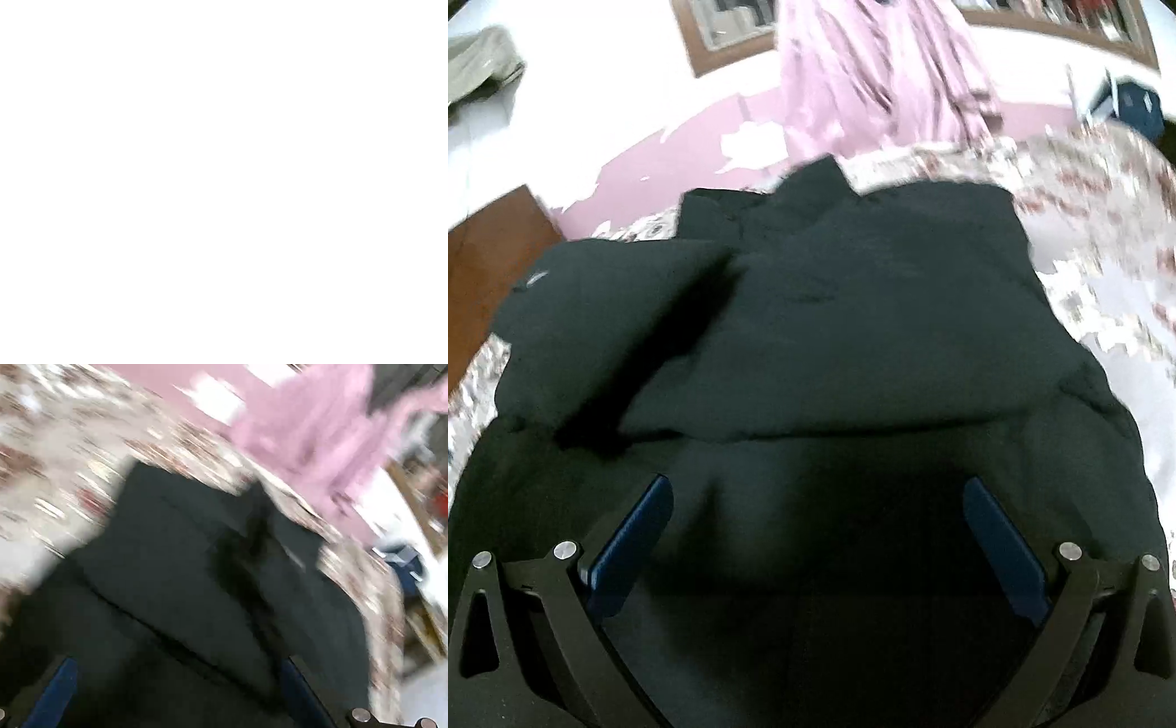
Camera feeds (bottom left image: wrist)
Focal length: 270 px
Q: How far from the camera would you say the surface at (339,624) is? Report lengths in centimetres.
A: 43.2
Q: Let me know the depth of the large black garment at (183,587). Report lengths in centimetres.
A: 24.7
Q: Check whether the distance from the camera to the surface at (227,509) is below 80 cm.
A: yes
Q: Estimate depth: the surface at (188,474). Report lengths in centimetres.
A: 48.9
Q: Judging by depth only, is the surface at (49,630) nearer to the viewer than the surface at (260,422)?
A: yes
